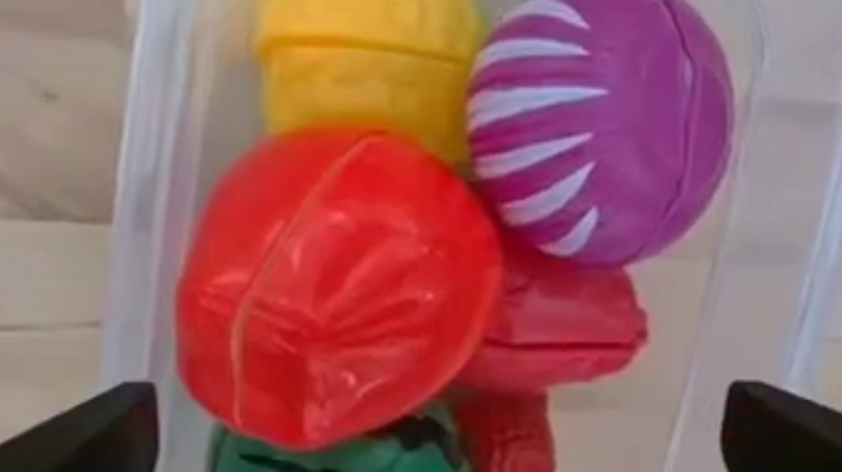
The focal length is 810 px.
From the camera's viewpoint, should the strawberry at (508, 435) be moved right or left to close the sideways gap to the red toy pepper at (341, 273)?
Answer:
Left
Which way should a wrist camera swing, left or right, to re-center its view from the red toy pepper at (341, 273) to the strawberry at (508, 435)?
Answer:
Right
